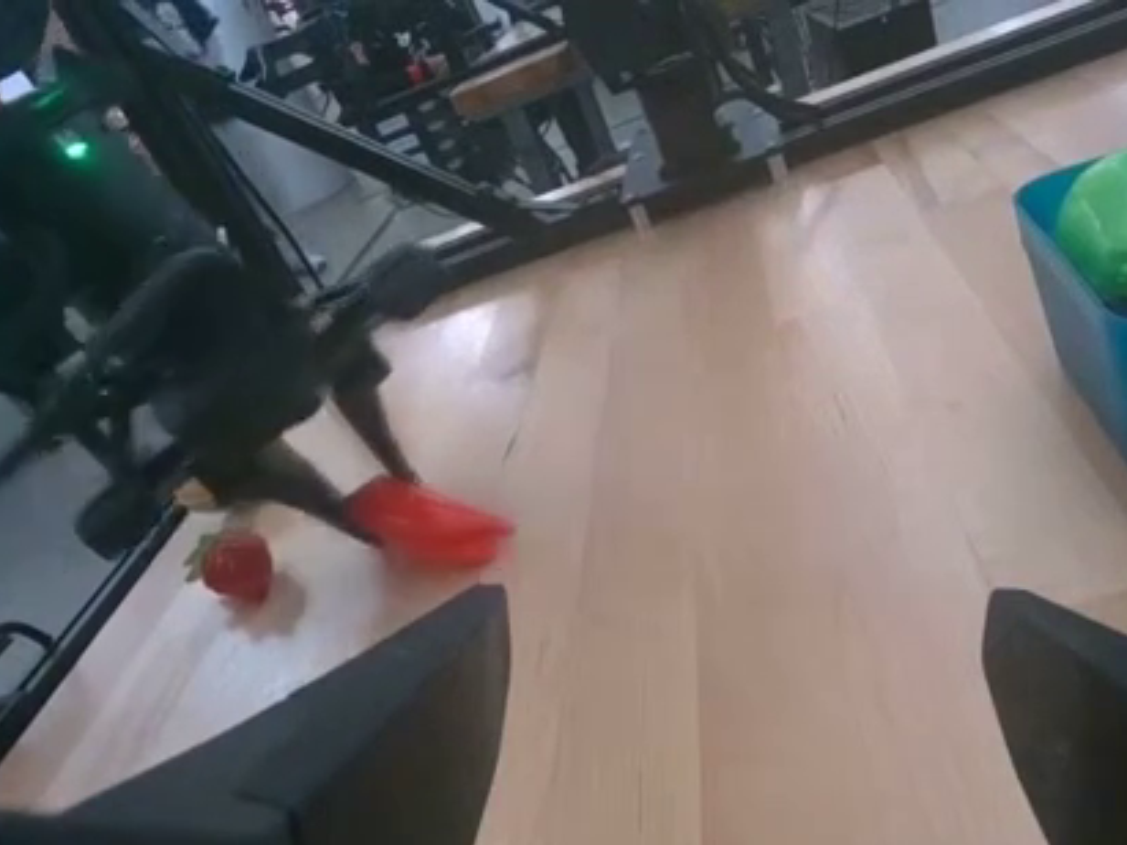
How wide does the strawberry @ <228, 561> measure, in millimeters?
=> 38
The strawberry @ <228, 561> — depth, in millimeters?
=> 421
